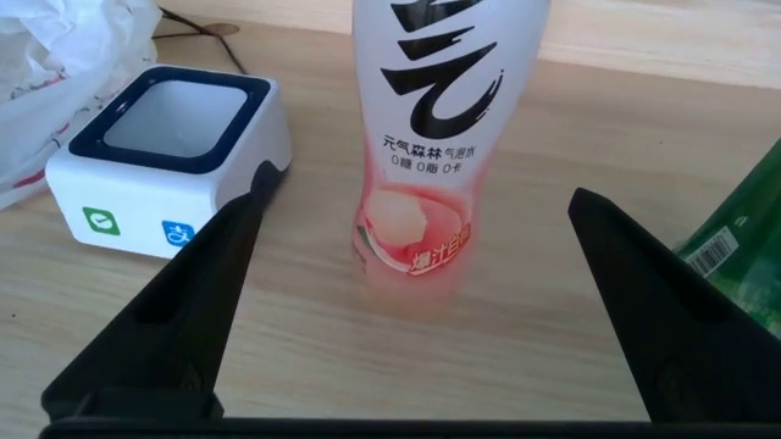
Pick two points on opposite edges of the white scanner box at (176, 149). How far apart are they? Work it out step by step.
Real span ≈ 14.5 cm
Opposite edges: (71, 230), (270, 79)
Span in the image = √((270 - 71)² + (230 - 79)²) = 250 px
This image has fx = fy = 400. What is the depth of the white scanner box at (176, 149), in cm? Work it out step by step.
Depth = focal length × real span / span in the image = 400 × 14.5 / 250 = 23.2 cm
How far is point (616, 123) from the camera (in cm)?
38.6
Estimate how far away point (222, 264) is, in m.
0.09
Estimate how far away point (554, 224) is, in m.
0.28
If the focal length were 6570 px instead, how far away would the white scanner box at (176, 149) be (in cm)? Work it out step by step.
Depth = focal length × real span / span in the image = 6570 × 14.5 / 250 = 381.1 cm
